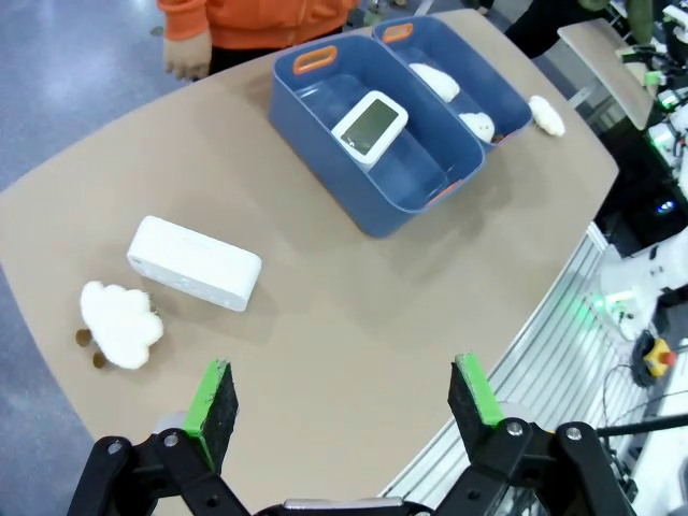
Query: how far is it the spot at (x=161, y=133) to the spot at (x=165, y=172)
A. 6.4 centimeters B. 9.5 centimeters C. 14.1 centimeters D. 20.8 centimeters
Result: A. 6.4 centimeters
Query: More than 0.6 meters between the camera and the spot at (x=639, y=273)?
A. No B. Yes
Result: B. Yes
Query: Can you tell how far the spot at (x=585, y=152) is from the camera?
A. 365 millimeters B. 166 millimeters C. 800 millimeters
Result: C. 800 millimeters
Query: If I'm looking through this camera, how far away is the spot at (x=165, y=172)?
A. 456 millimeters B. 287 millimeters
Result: A. 456 millimeters
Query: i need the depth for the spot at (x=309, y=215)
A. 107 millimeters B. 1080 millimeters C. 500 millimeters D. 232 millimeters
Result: C. 500 millimeters
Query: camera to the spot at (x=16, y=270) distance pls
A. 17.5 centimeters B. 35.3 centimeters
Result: B. 35.3 centimeters
